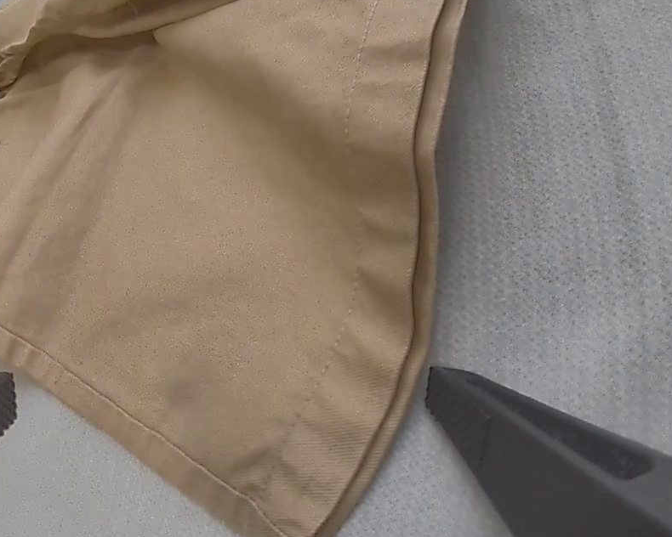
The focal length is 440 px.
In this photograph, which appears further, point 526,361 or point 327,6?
point 327,6

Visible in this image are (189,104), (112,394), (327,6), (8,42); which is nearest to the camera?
(327,6)

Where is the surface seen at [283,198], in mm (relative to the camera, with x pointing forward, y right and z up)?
(133, -15, 21)

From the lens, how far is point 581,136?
3.94 inches

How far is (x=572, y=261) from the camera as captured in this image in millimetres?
94

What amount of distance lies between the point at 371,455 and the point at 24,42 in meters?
0.31

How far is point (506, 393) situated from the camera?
0.273ft

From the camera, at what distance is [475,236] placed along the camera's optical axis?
10.6cm

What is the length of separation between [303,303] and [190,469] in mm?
57

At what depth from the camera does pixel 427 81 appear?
9.6 cm

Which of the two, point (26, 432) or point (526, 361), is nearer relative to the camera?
point (526, 361)

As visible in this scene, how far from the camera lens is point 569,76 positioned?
104 millimetres

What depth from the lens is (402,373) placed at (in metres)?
0.10

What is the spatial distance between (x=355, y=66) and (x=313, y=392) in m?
0.08

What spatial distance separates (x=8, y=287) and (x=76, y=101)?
0.10m

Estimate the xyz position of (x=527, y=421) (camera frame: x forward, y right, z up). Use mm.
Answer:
(75, 33, -26)

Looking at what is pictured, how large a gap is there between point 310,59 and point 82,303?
0.13 m

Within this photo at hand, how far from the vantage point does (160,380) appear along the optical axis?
13.5 centimetres

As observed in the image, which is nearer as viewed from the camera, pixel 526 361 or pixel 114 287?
pixel 526 361

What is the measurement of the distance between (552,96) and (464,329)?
0.06m

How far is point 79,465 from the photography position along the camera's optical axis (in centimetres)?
13.7

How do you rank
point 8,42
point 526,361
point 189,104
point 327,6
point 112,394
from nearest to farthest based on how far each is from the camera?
1. point 526,361
2. point 327,6
3. point 112,394
4. point 189,104
5. point 8,42

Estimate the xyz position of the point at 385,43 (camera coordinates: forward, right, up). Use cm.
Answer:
(10.1, 1.4, 5.4)
